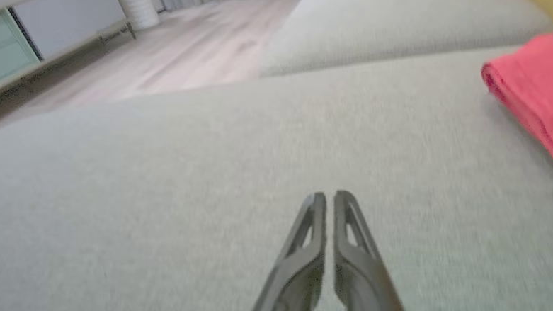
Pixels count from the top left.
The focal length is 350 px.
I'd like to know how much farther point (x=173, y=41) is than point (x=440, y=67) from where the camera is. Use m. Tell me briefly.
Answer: by 2.33 m
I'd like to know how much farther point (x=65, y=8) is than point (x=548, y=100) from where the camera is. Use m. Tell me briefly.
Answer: by 2.26 m
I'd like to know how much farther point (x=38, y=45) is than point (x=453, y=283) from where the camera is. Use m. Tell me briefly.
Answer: by 2.10 m
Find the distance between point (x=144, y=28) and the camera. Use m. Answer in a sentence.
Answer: I'd say 3.40 m.
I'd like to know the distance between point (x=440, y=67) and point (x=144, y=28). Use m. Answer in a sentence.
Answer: The distance is about 3.49 m.
